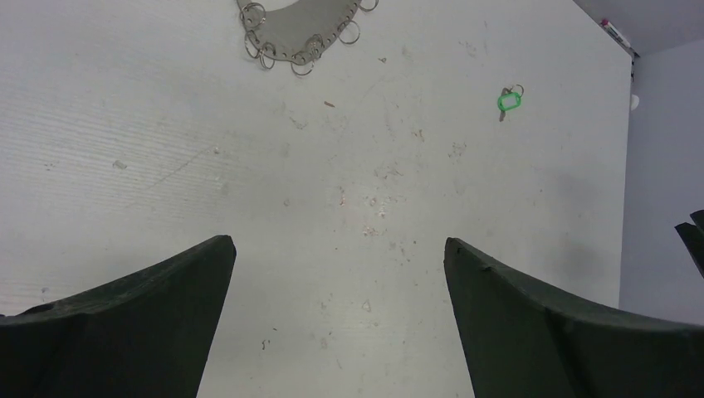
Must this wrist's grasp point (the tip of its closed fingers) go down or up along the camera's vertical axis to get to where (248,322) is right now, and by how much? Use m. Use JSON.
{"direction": "down", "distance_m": 0.088}

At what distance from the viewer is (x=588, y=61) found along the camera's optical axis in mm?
669

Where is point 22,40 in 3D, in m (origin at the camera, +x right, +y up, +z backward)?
(-0.218, 0.109, -0.238)

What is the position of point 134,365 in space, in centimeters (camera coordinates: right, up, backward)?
(-5.0, -3.8, -8.3)

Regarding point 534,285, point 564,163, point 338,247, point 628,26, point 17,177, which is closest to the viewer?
point 534,285

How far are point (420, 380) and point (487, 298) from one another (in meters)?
0.371

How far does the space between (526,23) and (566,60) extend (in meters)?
0.126

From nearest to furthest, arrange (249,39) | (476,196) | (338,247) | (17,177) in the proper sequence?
1. (17,177)
2. (249,39)
3. (338,247)
4. (476,196)

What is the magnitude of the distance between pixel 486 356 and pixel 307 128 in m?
0.285

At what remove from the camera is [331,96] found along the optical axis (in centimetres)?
36.6

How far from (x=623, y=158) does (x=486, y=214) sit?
1.539 feet

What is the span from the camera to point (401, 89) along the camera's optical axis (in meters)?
0.417

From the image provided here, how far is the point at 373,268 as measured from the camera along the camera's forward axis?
1.278ft

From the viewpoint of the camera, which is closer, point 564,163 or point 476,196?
point 476,196

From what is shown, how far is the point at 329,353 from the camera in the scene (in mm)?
358

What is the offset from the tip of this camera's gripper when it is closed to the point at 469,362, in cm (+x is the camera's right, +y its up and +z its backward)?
(4.5, -3.6, 3.0)

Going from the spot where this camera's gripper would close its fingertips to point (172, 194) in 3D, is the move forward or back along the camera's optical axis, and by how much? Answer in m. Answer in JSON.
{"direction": "forward", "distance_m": 0.135}

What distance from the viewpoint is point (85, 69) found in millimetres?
255

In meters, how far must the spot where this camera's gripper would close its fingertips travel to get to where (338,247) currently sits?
0.218

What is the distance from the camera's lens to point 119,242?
0.265 m

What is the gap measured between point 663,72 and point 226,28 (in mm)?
944

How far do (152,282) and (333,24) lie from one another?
345 mm

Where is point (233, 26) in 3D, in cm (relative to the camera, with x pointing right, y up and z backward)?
(-10.2, 15.5, -31.4)

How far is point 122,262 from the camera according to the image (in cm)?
26.6

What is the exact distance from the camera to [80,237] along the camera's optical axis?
0.827ft

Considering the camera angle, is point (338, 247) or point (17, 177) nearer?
point (17, 177)

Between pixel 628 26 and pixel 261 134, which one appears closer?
pixel 261 134
